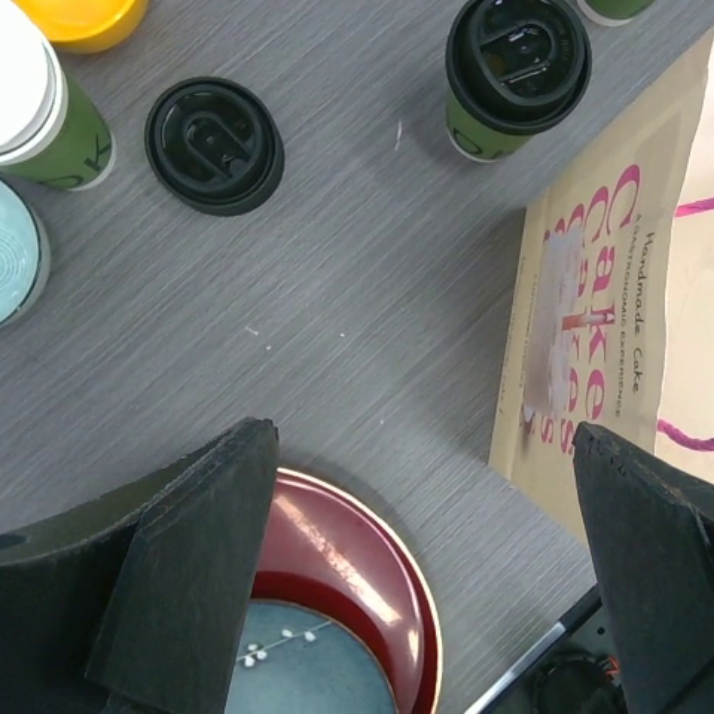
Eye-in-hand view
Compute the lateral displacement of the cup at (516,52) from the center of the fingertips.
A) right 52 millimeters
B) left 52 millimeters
A) right 52 millimeters
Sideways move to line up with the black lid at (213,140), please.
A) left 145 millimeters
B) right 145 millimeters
A) left 145 millimeters
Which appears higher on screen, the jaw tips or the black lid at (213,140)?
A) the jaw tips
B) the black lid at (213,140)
B) the black lid at (213,140)
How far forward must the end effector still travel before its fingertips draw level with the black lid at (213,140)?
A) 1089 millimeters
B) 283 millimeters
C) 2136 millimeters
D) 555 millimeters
B) 283 millimeters
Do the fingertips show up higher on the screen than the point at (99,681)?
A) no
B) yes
B) yes
